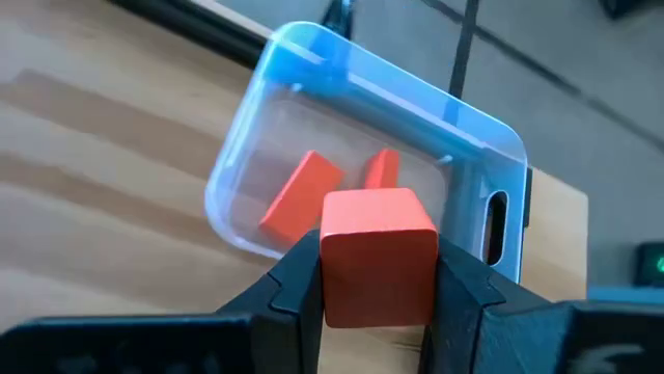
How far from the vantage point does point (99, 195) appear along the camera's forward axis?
0.21 m

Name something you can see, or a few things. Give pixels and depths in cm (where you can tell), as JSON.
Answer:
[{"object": "red cube", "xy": [376, 234], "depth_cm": 8.4}, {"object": "clear bin", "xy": [394, 77]}]

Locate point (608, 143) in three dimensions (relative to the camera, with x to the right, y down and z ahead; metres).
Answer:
(1.552, -0.254, 1.917)

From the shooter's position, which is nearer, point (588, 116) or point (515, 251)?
point (515, 251)

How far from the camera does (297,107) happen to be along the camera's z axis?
0.912 ft

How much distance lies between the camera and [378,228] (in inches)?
3.35

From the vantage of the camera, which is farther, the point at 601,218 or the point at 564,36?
the point at 564,36

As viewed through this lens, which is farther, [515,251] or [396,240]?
[515,251]

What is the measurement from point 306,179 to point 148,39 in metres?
0.16

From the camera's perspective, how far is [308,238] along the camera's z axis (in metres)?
0.10

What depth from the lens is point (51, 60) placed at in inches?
8.77

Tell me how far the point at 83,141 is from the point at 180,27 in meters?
0.11

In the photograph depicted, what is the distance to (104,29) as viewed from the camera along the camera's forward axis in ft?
0.79

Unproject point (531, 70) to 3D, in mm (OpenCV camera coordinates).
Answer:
(1054, -644, 1825)

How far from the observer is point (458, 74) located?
1.60 m

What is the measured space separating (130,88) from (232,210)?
113mm

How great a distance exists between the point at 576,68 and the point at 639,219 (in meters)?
0.94

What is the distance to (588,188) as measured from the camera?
68.67 inches
